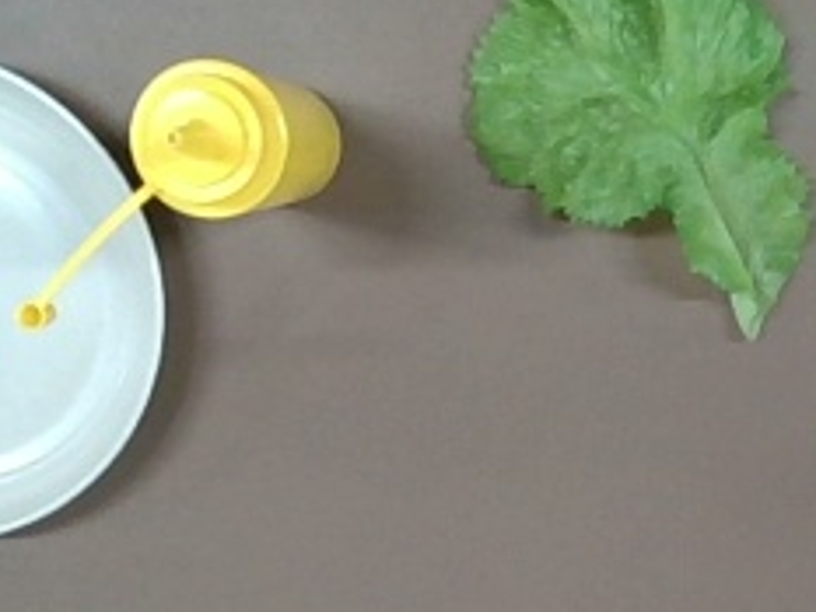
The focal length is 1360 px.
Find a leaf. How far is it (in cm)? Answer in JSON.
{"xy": [625, 75], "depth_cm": 53.3}
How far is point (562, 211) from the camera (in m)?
0.550
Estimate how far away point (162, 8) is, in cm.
53.8
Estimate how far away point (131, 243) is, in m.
0.539
